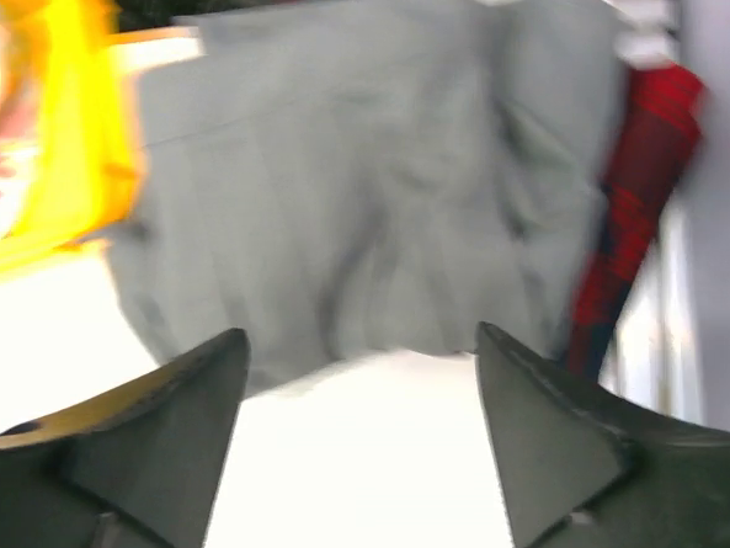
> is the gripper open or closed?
open
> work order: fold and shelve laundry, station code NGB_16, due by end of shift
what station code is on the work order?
the station code is NGB_16.
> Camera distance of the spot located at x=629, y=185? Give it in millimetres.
288 mm
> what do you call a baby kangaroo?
a joey
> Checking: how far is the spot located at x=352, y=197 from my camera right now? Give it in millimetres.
248 mm
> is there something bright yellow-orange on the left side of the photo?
yes, there is
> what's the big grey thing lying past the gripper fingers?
a piece of grey cloth
